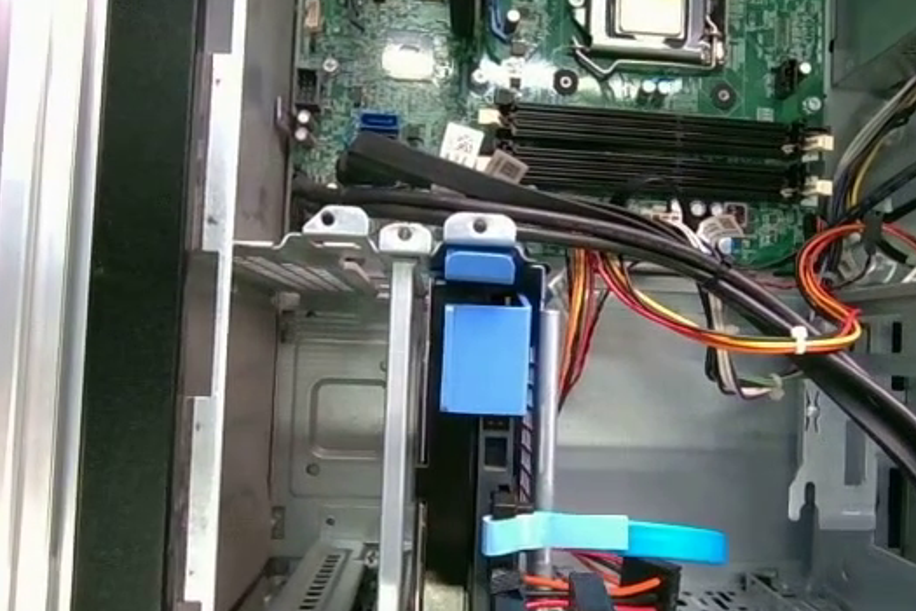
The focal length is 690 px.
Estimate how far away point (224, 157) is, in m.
0.15
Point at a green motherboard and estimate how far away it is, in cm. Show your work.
Position in the image: (379, 44)
Opposite edges: (297, 41), (824, 41)
Span in the image = 824 − 297 = 527 px
Physical span ≈ 24.6 cm
Depth = focal length × physical span / span in the image = 690 × 24.6 / 527 = 32.2 cm
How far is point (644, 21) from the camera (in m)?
0.31
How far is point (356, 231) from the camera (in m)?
0.16
